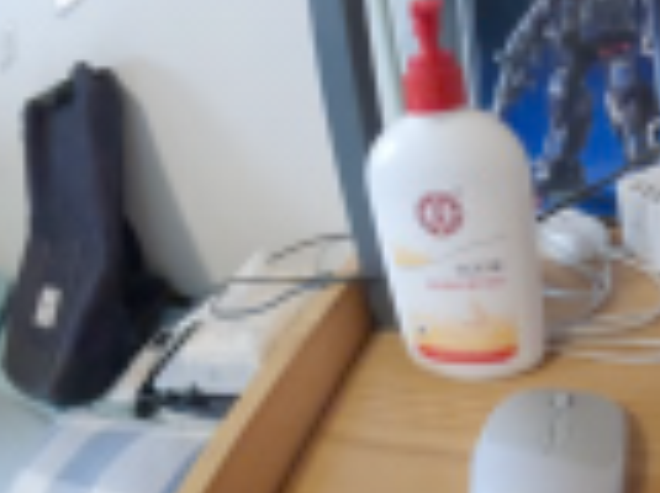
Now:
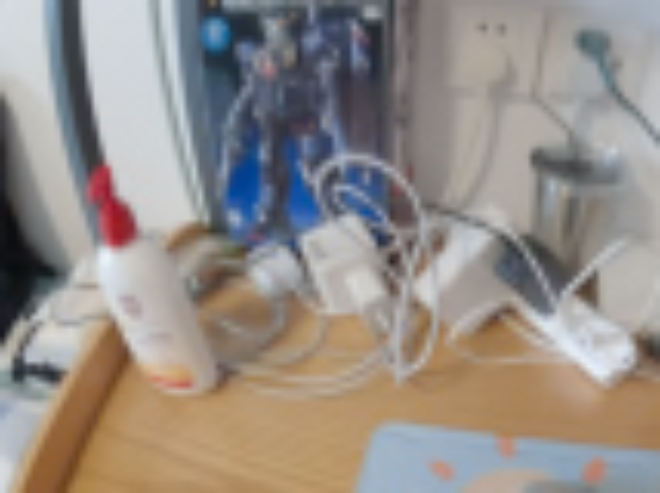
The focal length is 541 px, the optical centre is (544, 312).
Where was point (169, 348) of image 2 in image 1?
[492, 290]
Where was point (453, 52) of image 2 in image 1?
out of view
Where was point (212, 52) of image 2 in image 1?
out of view
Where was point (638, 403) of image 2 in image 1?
out of view
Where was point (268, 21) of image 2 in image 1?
out of view
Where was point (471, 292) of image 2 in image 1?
out of view
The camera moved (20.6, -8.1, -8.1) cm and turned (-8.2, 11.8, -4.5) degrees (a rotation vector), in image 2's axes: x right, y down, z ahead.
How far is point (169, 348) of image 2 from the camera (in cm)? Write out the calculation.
Match in image 1: (492, 290)
Lens distortion: too large to triangulate
Depth by eye ≈ 33.7 cm
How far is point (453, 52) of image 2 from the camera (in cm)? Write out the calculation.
Match in image 1: out of view, so can't triangulate
Depth by eye ≈ 44.7 cm
